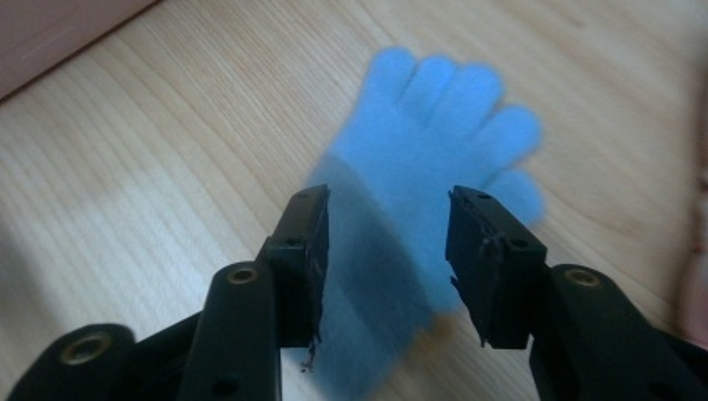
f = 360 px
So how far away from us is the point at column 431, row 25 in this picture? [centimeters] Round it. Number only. 16
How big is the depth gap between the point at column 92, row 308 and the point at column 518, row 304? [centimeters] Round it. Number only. 6
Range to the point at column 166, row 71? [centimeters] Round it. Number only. 16
